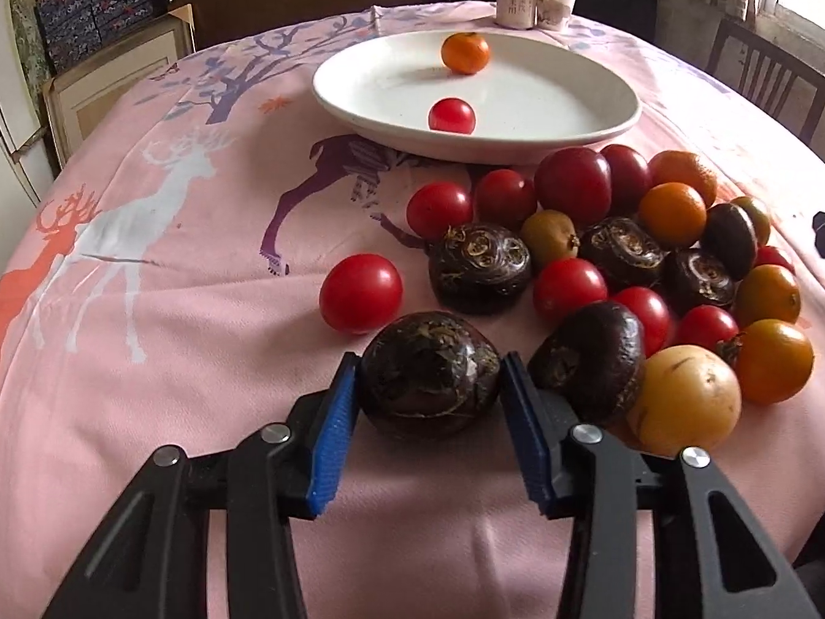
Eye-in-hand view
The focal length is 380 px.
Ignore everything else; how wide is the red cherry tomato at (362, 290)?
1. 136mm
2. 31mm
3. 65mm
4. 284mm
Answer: 2
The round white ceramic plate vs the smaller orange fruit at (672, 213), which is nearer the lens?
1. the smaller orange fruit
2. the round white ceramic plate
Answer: 1
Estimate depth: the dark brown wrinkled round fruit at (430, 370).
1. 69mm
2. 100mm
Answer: 2
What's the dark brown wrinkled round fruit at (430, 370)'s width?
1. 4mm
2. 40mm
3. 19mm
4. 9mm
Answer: 2
